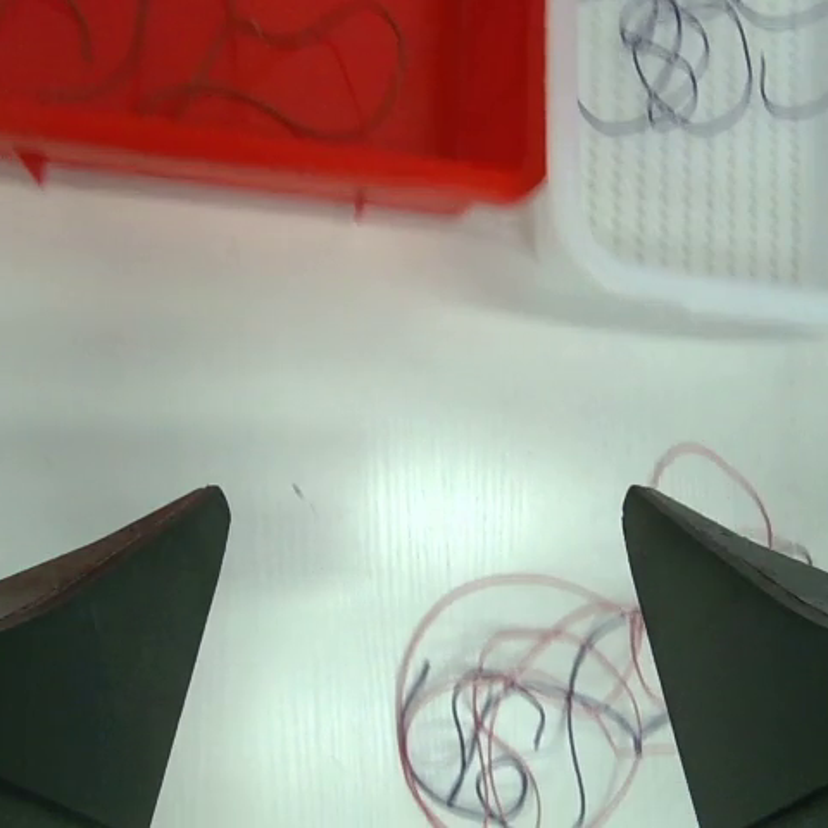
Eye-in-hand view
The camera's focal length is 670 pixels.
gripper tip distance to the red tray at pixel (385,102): 10.7 inches.
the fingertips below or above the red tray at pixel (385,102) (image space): Below.
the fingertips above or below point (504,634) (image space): Above.
